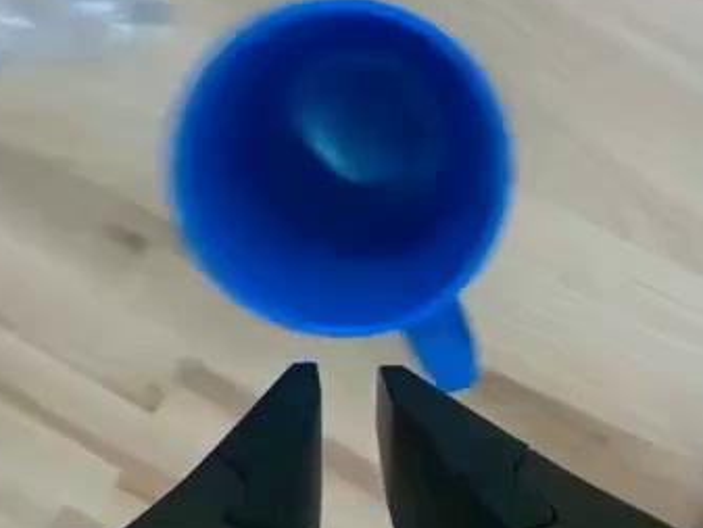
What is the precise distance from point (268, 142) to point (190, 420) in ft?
0.599

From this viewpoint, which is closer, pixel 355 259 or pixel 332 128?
pixel 355 259

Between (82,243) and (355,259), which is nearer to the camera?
(355,259)

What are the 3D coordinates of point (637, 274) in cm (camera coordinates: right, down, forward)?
(10.9, 0.4, 26.8)

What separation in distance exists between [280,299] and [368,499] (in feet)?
0.707

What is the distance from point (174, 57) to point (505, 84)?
12.4 cm

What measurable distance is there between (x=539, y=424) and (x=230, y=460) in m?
0.298

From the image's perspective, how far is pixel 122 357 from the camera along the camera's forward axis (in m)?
0.350

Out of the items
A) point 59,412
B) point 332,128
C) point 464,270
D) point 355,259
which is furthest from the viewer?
point 59,412

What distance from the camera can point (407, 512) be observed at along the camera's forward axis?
0.091 m

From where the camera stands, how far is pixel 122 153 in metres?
0.270

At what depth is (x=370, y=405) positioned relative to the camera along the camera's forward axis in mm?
348

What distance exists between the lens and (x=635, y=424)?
11.37 inches

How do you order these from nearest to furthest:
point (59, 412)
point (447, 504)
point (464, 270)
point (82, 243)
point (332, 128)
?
point (447, 504), point (464, 270), point (332, 128), point (82, 243), point (59, 412)

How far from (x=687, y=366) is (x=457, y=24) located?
0.162 metres

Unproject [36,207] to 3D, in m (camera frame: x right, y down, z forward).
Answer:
(-0.158, -0.028, 0.328)

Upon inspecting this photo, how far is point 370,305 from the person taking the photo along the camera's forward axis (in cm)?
19.2

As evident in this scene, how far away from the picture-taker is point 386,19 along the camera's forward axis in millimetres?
163

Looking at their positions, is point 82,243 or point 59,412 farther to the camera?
point 59,412

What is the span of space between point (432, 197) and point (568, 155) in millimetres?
53

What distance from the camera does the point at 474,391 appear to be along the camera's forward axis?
340 millimetres

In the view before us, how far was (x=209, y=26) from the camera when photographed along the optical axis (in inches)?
9.89

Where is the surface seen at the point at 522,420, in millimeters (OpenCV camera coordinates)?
(84, 78, 343)
